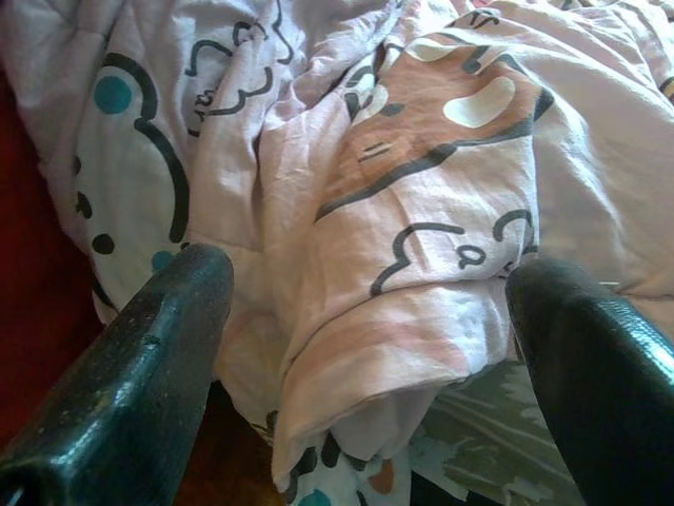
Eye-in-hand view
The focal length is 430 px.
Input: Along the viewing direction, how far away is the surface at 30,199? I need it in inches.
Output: 13.4 in
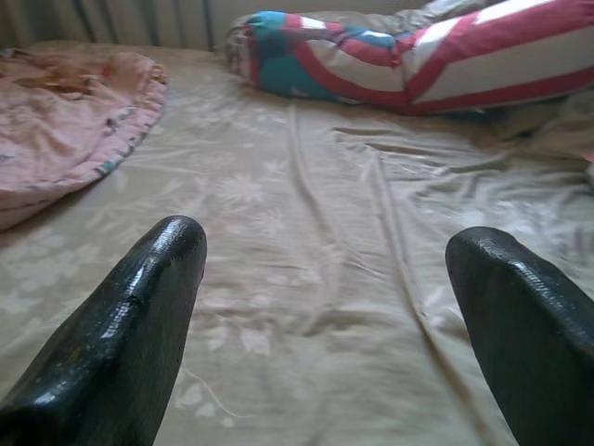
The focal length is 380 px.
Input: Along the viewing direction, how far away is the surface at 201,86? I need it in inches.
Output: 40.0 in
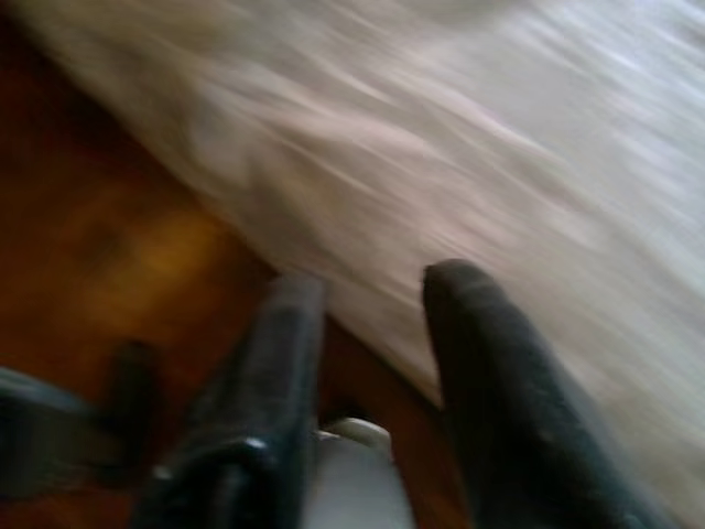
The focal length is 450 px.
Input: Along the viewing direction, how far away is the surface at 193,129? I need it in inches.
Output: 12.2 in
